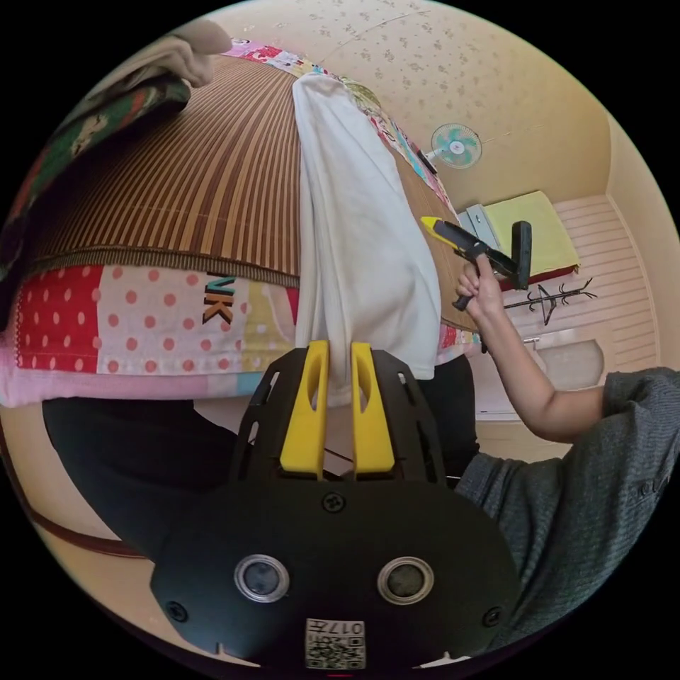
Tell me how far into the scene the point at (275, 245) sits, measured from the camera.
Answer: About 17.5 cm
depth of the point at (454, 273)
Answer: About 68.6 cm
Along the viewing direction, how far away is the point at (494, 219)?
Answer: About 170.1 cm
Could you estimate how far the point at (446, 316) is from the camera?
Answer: About 49.7 cm
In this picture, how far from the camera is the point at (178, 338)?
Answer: About 12.0 cm
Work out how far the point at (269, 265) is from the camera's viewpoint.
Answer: About 16.8 cm
